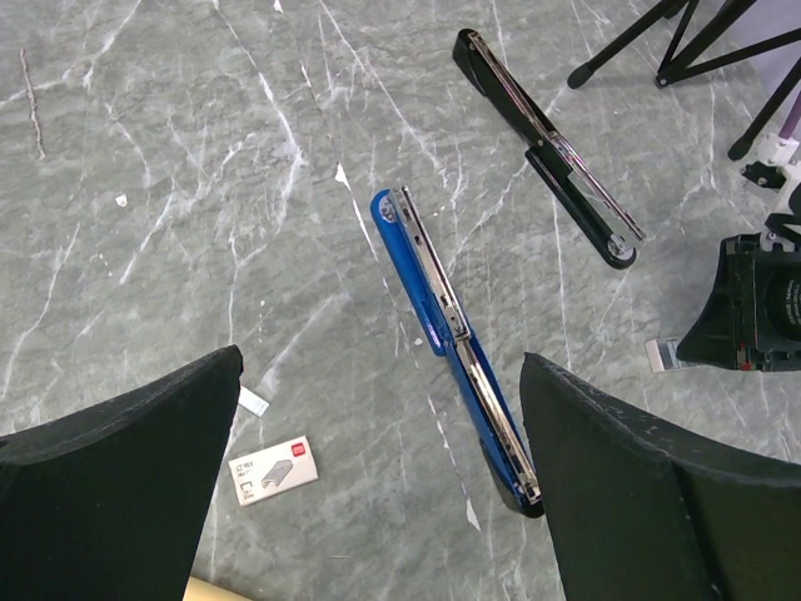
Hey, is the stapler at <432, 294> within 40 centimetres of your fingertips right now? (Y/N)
Y.
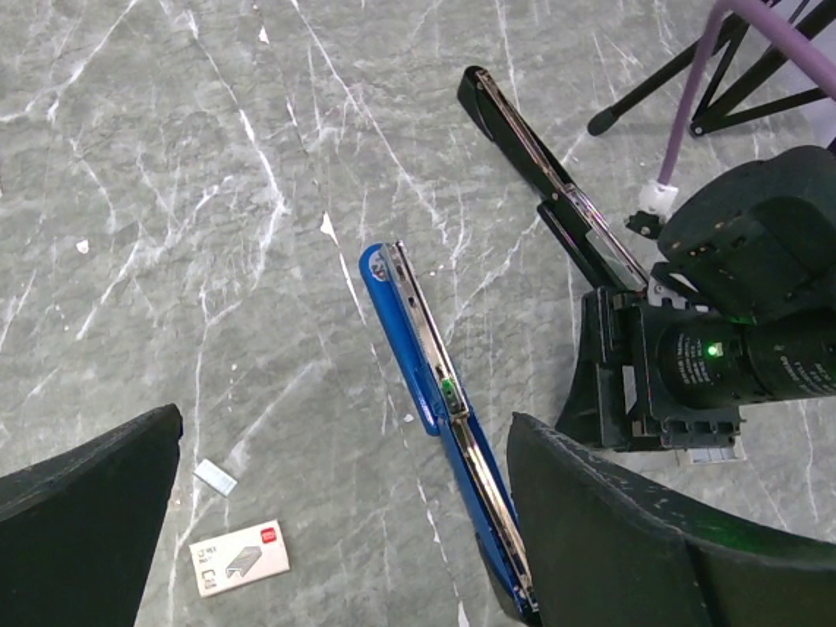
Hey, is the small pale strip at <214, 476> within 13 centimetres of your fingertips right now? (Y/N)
N.
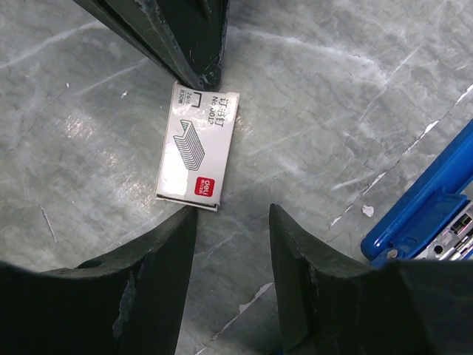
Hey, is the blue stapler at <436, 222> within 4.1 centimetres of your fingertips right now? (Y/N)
N.
